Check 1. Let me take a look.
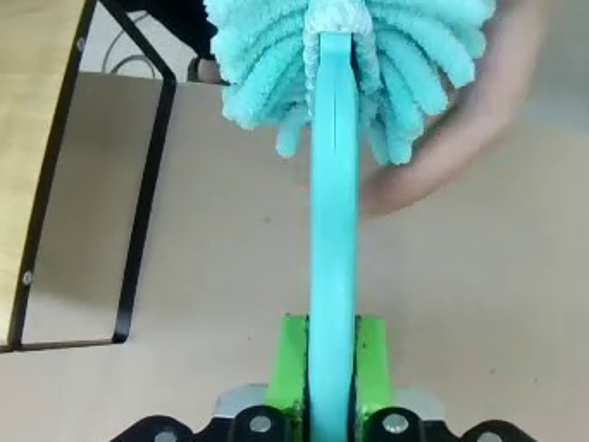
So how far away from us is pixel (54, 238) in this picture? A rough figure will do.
49 cm
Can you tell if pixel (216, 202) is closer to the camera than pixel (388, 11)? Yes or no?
no
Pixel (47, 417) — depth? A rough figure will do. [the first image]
47 cm
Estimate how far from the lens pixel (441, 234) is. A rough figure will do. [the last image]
42 cm
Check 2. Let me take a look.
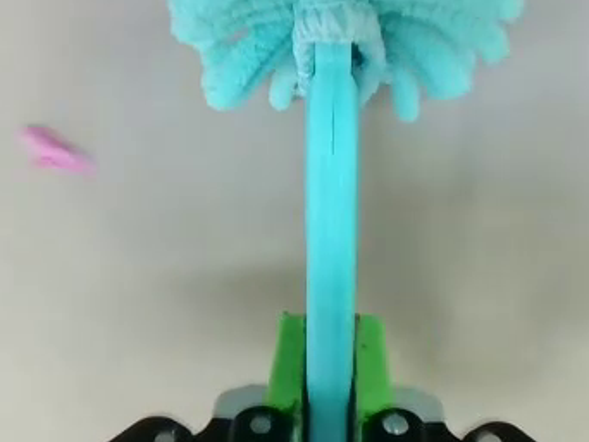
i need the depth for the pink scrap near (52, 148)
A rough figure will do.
21 cm
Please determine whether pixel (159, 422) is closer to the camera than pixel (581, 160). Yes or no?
yes
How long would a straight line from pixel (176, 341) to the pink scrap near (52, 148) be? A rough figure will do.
8 cm
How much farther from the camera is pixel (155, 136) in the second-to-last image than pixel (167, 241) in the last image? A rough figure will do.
27 cm
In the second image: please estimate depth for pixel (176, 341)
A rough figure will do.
22 cm
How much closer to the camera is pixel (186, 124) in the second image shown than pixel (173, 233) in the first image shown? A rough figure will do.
27 cm
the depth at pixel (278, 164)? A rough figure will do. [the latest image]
19 cm
